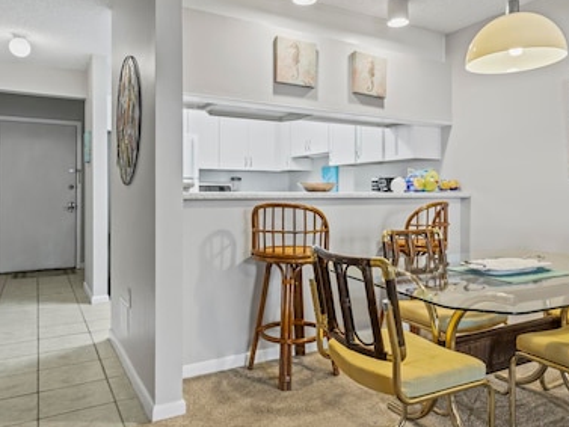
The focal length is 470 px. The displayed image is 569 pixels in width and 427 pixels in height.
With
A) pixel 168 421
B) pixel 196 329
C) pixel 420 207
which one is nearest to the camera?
pixel 168 421

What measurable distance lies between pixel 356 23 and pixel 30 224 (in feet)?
15.8

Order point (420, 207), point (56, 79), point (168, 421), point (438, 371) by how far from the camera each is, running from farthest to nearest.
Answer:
point (56, 79) → point (420, 207) → point (168, 421) → point (438, 371)

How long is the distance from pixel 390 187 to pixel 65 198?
4.33m

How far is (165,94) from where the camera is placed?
2.22 metres

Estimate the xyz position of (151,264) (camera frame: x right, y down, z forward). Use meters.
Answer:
(-0.64, 0.24, 2.32)

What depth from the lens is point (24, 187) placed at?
6.03 m

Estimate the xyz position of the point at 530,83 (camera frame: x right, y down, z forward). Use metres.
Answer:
(1.81, -0.95, 3.32)

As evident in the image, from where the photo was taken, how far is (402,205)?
346 cm

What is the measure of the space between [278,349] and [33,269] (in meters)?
4.39

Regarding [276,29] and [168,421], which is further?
[276,29]

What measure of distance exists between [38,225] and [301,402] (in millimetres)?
4962

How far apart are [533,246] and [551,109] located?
99cm

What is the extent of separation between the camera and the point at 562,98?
312 centimetres

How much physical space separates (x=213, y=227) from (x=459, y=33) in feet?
8.99

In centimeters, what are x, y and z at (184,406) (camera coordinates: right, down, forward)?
(-48, 92, 235)

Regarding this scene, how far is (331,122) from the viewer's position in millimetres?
4359

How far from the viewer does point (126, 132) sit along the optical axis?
2.85 metres

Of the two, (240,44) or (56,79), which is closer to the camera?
(240,44)

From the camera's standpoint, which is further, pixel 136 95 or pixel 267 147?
pixel 267 147

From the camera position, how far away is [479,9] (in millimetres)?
3463

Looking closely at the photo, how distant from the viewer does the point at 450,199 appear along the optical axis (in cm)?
379

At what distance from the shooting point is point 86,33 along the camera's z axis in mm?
3989
